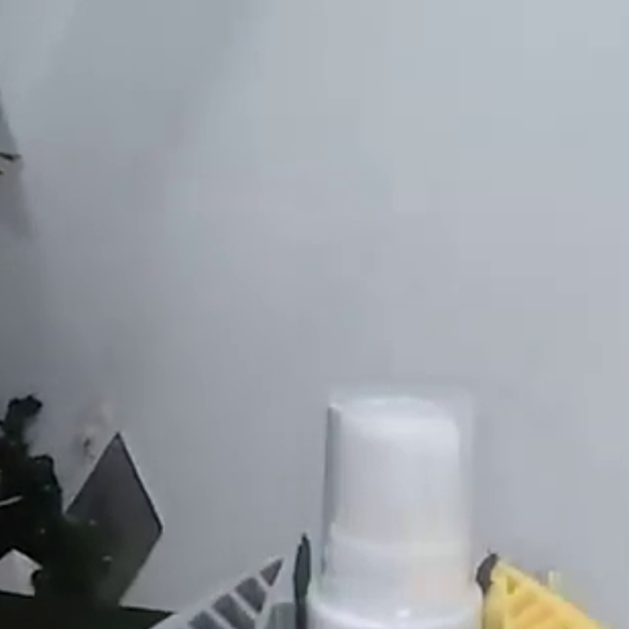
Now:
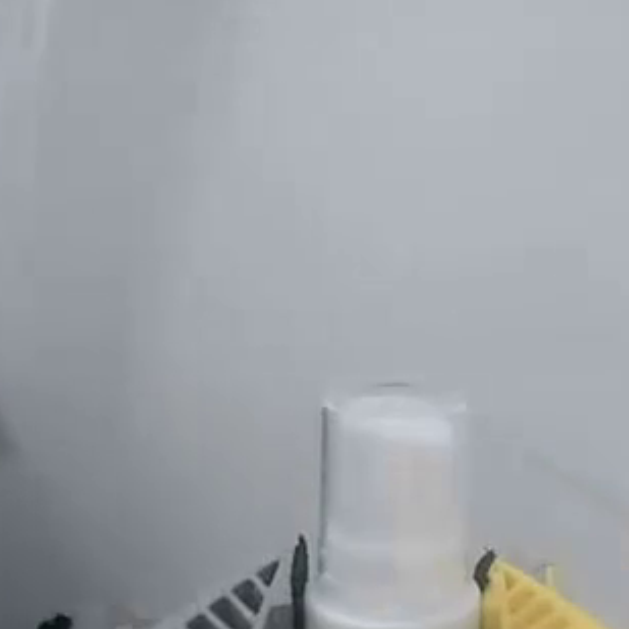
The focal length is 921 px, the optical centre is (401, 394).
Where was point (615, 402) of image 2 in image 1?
[568, 351]
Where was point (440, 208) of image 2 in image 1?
[471, 138]
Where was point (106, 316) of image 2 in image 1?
[139, 138]
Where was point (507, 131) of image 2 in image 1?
[549, 88]
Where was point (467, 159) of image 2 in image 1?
[507, 102]
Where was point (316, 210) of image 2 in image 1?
[361, 103]
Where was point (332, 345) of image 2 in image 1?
[342, 230]
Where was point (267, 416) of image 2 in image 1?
[266, 275]
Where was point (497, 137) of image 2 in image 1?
[539, 91]
